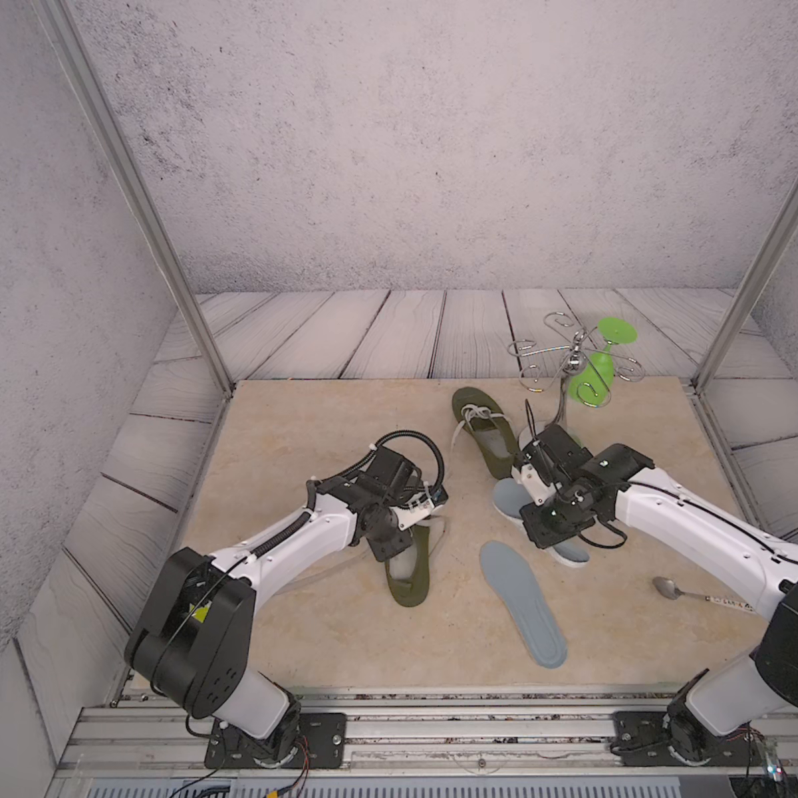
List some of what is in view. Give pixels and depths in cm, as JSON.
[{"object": "chrome metal stand", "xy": [567, 352], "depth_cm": 88.2}]
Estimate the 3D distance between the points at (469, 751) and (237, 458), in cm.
73.1
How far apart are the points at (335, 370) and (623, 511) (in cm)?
86.3
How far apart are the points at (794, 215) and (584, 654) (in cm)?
87.1
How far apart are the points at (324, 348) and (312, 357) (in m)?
0.04
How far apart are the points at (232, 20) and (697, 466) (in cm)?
114.8
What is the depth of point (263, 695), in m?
0.59
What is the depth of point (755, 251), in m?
1.00
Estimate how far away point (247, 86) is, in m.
0.80
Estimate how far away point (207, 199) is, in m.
0.93
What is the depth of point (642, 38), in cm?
74.8
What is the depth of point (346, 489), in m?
0.65
